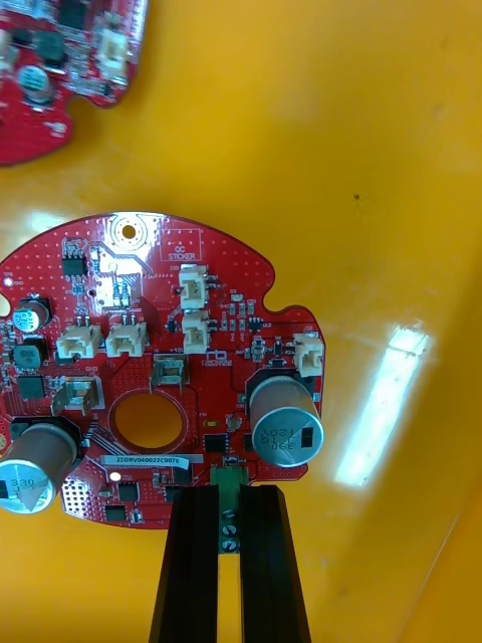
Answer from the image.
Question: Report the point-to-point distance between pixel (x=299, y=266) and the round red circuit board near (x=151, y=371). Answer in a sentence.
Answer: The real-world distance between pixel (x=299, y=266) and the round red circuit board near (x=151, y=371) is approximately 2.3 inches.

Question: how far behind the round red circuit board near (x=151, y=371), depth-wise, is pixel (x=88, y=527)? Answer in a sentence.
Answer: The front-to-back separation from the round red circuit board near (x=151, y=371) back to pixel (x=88, y=527) is 1.3 inches.

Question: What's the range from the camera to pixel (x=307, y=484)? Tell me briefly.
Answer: Measured from the camera, pixel (x=307, y=484) is 5.8 inches away.

